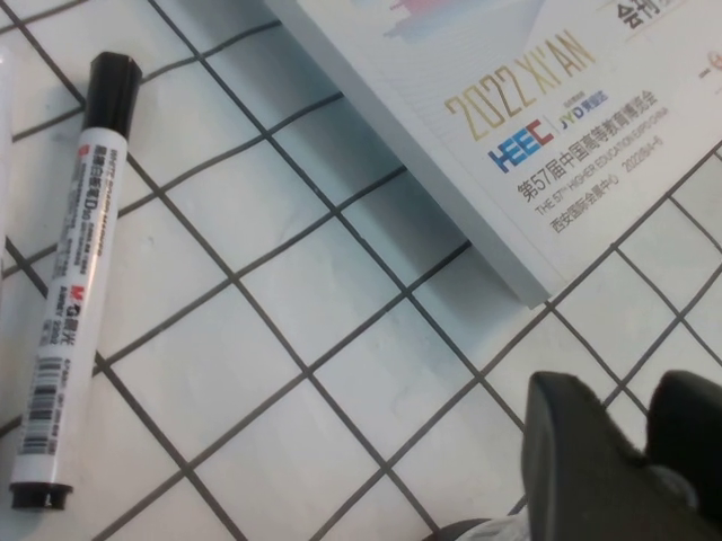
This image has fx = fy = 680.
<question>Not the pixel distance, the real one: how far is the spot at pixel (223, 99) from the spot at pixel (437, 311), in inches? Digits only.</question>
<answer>4.3</answer>
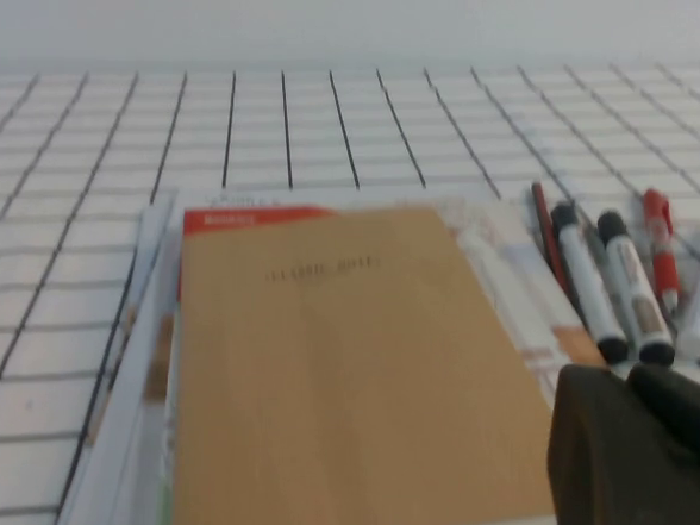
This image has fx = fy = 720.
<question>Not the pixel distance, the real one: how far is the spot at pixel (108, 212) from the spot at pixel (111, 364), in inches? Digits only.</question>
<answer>6.5</answer>
